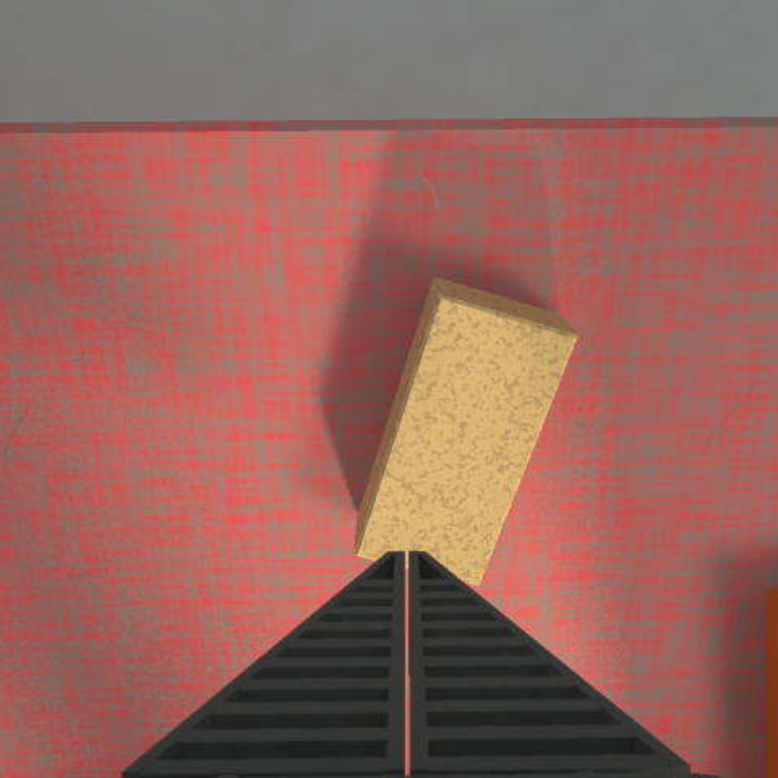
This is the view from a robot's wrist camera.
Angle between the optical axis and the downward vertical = 20°
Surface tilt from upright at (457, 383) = 90°
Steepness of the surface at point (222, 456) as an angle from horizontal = 0°
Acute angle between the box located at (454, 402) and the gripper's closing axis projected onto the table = 73°
